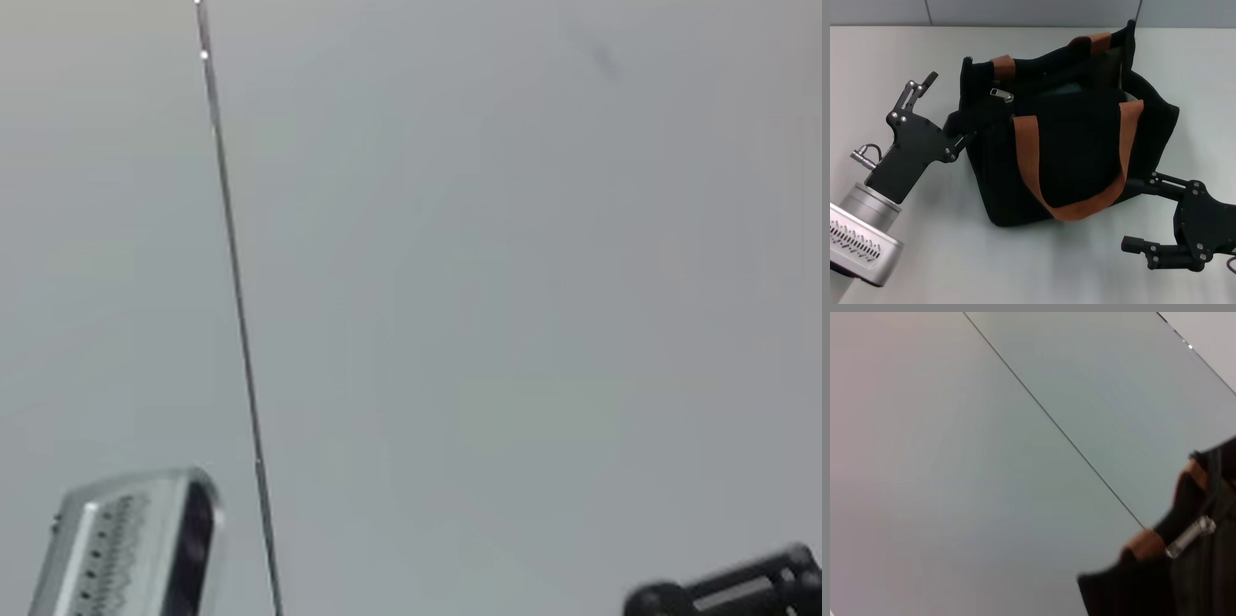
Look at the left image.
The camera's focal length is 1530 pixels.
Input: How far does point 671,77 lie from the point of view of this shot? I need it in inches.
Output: 36.9
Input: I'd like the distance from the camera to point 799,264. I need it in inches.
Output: 37.6
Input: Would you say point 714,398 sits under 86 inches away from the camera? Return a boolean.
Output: True
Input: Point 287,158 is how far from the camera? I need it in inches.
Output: 34.8
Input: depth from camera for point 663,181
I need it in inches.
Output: 36.8
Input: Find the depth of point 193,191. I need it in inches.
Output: 34.3
